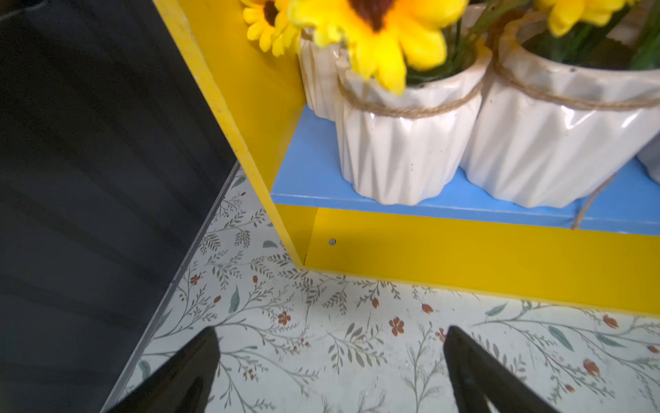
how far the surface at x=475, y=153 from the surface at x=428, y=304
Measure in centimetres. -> about 17.2 cm
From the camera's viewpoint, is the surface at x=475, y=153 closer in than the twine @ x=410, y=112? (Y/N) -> N
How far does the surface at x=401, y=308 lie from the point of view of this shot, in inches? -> about 10.3 in
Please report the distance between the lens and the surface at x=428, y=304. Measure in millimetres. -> about 260 mm
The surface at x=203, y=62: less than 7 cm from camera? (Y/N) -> N
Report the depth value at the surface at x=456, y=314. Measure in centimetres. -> about 25.1 cm
